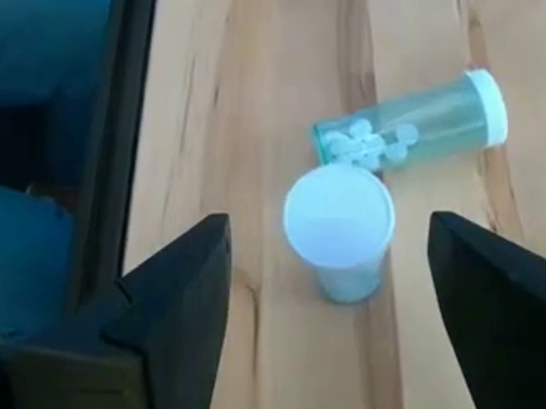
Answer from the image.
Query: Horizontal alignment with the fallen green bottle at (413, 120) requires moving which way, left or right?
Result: Right, that's it.
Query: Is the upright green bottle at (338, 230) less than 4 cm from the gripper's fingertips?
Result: yes
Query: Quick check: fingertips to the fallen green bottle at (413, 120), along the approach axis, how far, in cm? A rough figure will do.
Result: Around 8 cm to go.
